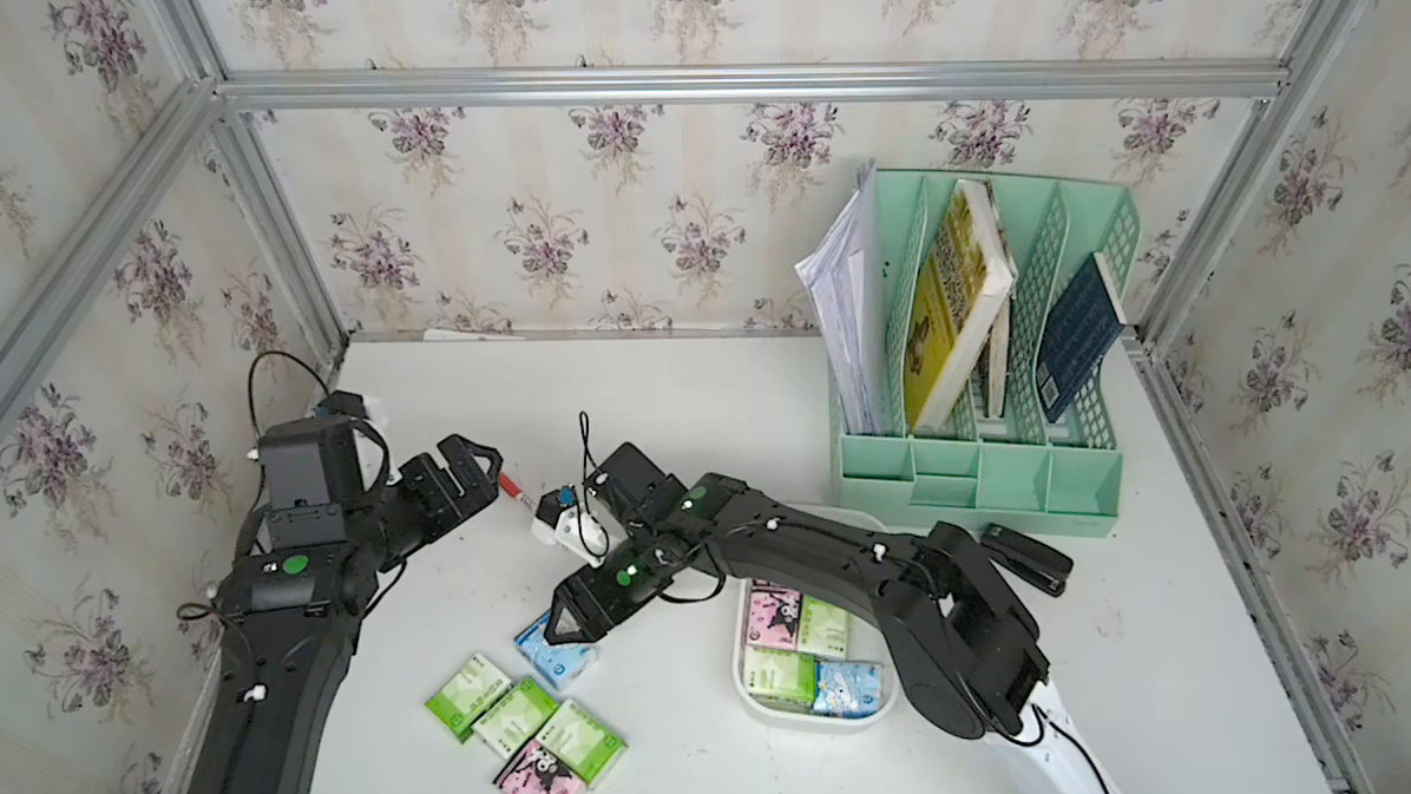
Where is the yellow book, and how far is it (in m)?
(945, 354), 0.996 m
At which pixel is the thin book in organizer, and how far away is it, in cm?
(998, 360), 105.3 cm
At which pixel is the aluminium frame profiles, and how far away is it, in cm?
(1308, 677), 96.3 cm
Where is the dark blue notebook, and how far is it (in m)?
(1070, 349), 1.087 m
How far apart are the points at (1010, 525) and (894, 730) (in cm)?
28.3
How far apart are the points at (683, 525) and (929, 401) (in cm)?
44.6
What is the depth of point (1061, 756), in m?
0.61
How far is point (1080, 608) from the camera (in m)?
0.98
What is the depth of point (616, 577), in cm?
82.7
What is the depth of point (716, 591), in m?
0.80
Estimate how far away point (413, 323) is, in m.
1.25
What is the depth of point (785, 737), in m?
0.87
